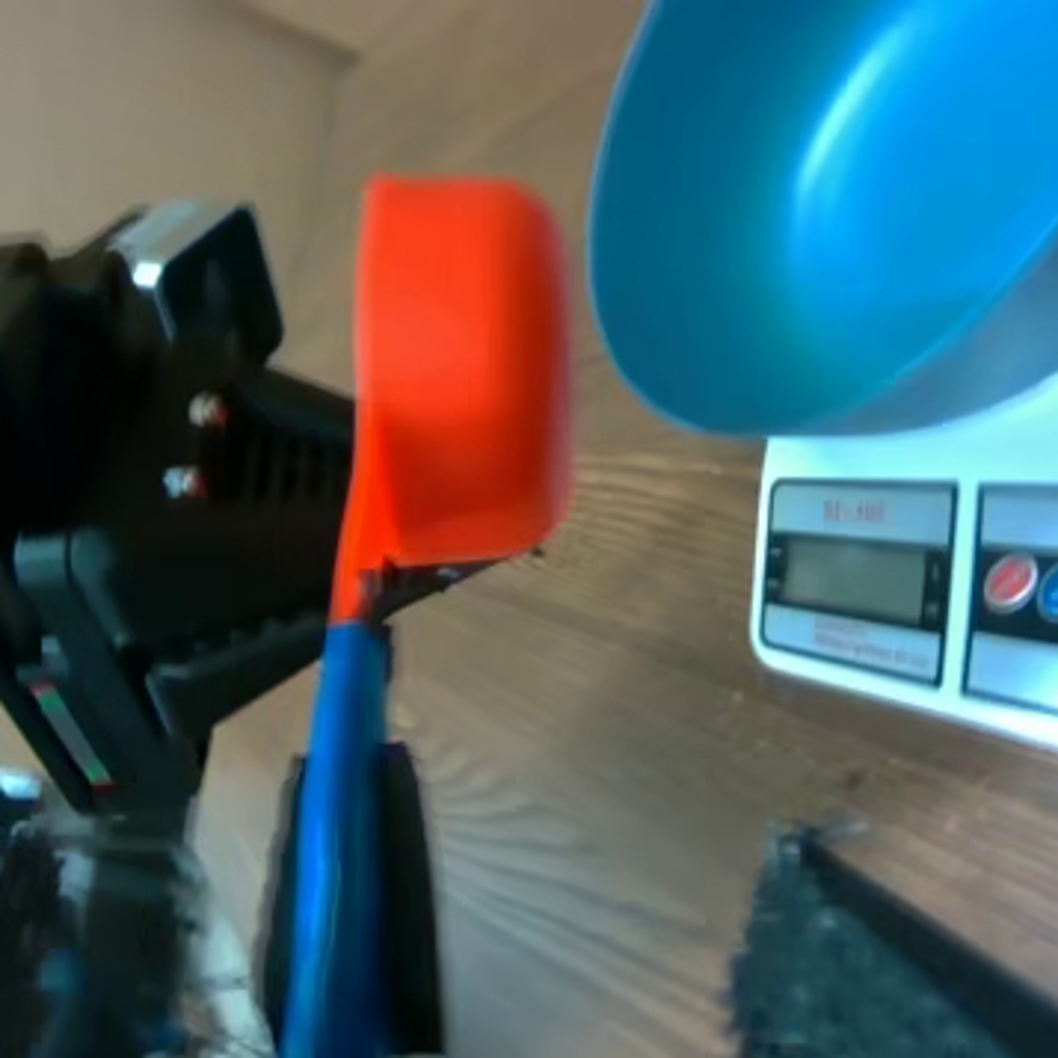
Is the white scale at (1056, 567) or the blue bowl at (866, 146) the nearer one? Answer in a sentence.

Comparing the white scale at (1056, 567) and the blue bowl at (866, 146), the smaller distance from the camera belongs to the white scale.

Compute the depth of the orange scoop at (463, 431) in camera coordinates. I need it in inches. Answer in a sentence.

The distance between the lens and the orange scoop at (463, 431) is 5.2 inches.

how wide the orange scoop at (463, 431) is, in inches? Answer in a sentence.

Edge to edge, the orange scoop at (463, 431) spans 1.2 inches.

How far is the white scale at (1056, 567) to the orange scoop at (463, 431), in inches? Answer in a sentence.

Measured point to point, the white scale at (1056, 567) and the orange scoop at (463, 431) are 7.2 inches apart.

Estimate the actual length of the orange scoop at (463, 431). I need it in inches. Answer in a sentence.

At its longest, the orange scoop at (463, 431) measures roughly 2.2 inches.

